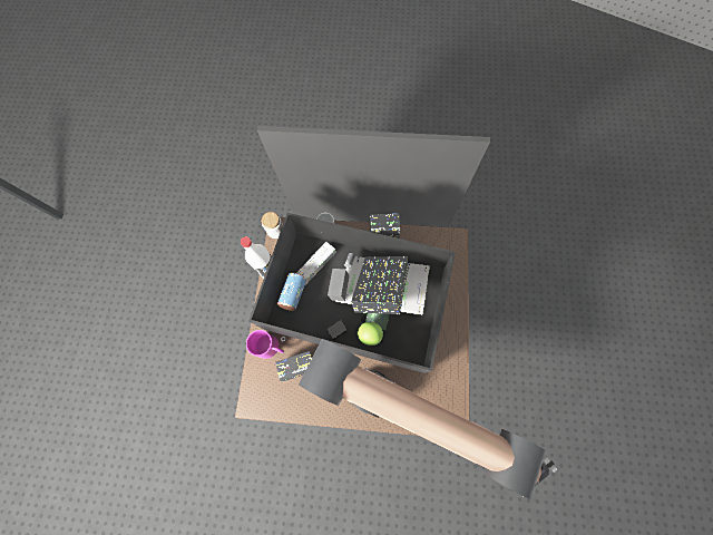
<question>does the camera sit more than 3 m from the box seen at (381, 285)
(yes/no)</question>
<answer>no</answer>
<question>Of the two, the surface at (220, 295) and the jar seen at (272, 224), which is closest to the camera?</question>
<answer>the jar seen at (272, 224)</answer>
<question>From where the camera sits, does the mug seen at (262, 343) lie nearer than the surface at (422, 211)? (yes/no)</question>
<answer>yes</answer>
<question>i need the depth for the surface at (259, 337)
No need to be exact.</question>
<answer>1.3 m</answer>
<question>dist the box seen at (381, 285) to the mug seen at (262, 343)? No need to be exact.</question>
<answer>0.5 m</answer>
